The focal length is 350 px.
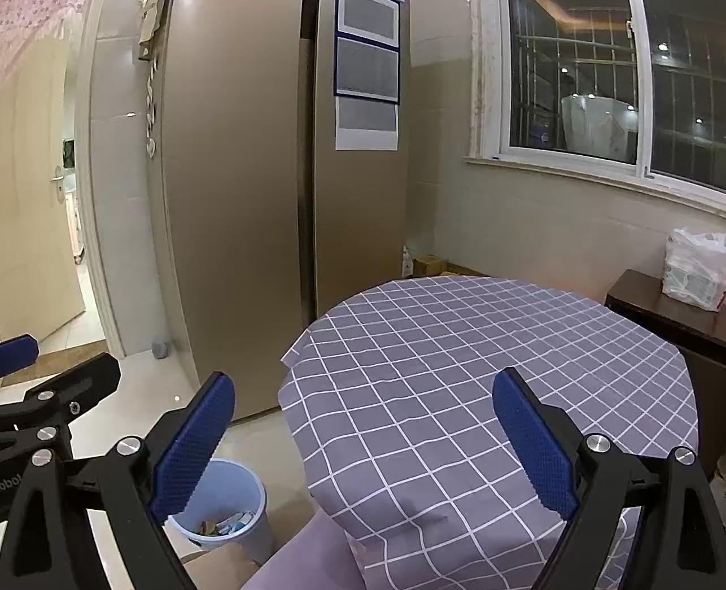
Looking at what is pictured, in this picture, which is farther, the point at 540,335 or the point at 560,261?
the point at 560,261

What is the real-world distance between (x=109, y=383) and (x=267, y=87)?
3.240 ft

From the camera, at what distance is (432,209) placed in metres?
1.748

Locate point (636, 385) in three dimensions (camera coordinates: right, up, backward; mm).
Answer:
(354, -123, -338)

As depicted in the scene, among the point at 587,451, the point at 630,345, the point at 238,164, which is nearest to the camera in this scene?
the point at 587,451

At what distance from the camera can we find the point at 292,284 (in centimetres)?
114.6

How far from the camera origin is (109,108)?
108.2 centimetres

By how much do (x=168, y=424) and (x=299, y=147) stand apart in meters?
1.073

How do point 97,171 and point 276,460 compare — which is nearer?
point 276,460

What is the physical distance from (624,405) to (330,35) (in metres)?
1.203

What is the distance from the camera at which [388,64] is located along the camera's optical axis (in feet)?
3.525

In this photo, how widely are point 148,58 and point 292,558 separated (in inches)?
67.03

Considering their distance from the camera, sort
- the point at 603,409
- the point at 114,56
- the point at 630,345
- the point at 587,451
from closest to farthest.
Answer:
the point at 587,451 → the point at 603,409 → the point at 630,345 → the point at 114,56

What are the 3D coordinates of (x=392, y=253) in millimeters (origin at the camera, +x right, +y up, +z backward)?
(118, 170, -1407)

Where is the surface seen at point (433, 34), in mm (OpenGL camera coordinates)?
(368, 1348, -1414)

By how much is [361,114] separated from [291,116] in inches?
10.62

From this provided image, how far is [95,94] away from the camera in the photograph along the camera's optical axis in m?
1.007

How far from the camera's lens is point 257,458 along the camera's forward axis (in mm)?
1059

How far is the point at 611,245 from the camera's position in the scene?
3.498ft

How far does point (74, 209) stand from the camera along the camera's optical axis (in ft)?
8.479

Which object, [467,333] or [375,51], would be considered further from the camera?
[375,51]

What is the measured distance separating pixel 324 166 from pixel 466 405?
929 millimetres

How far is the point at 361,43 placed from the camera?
97.6 cm
